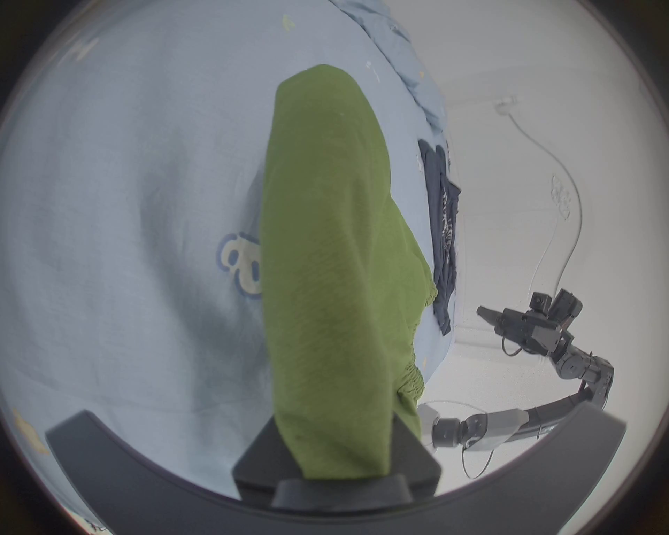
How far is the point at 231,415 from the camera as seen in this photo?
0.285 feet

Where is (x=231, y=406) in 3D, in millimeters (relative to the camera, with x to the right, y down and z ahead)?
(-66, 89, 88)

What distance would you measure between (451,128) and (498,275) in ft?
2.971

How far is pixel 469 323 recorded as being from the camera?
0.676m

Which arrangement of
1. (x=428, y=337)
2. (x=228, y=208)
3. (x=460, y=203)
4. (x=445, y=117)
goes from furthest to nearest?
(x=460, y=203)
(x=445, y=117)
(x=428, y=337)
(x=228, y=208)

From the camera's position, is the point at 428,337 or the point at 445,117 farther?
the point at 445,117

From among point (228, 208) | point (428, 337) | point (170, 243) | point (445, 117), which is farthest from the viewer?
point (445, 117)

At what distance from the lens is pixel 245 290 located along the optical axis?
10.2 cm

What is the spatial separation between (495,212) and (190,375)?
1.054m

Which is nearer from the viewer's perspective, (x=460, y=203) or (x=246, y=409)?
(x=246, y=409)

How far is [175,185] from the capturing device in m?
0.070

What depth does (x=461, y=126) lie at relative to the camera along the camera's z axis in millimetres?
764

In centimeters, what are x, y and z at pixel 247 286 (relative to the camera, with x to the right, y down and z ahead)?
(-5.3, 1.2, 10.2)

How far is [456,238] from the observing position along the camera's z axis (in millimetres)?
771

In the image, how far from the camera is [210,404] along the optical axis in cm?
7.9

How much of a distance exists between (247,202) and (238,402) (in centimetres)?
12.8

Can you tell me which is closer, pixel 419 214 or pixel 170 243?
pixel 170 243

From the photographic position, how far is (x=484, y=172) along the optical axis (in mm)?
685

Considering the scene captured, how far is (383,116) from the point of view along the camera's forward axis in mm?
243

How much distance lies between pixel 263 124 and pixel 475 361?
3.263 feet

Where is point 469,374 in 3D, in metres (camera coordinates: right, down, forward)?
(0.606, 0.481, 0.619)

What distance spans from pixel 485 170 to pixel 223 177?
3.652 feet

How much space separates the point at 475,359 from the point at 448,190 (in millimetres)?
722
